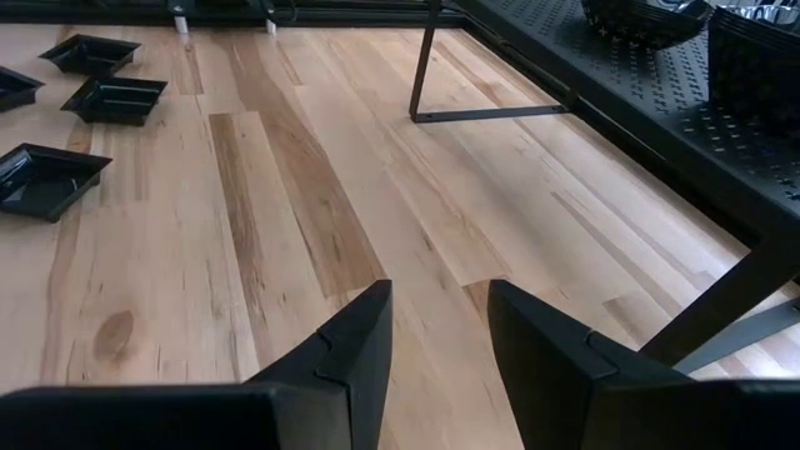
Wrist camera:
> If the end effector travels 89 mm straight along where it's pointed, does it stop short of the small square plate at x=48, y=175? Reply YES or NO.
YES.
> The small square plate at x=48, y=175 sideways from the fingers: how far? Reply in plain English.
The lateral shift required before the jaws line up with the small square plate at x=48, y=175 is 26.1 cm left.
